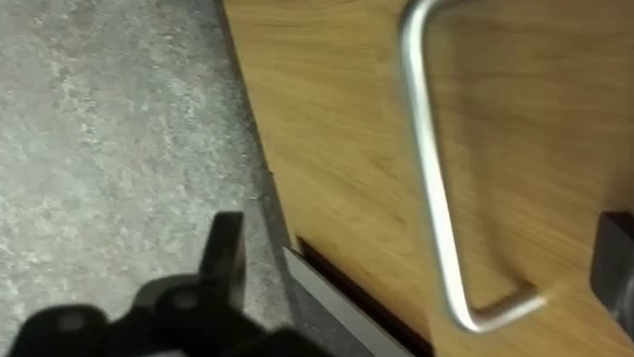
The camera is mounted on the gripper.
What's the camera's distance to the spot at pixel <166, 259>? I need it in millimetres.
Roughly 933 mm
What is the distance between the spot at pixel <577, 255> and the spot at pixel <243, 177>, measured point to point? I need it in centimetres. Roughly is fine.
Roughly 77 cm
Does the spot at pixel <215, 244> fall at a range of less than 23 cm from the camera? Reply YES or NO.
YES
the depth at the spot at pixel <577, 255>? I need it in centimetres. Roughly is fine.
Roughly 20 cm
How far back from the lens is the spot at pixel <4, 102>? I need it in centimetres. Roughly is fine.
Roughly 79 cm
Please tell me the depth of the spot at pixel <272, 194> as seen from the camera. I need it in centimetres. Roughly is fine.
Roughly 98 cm
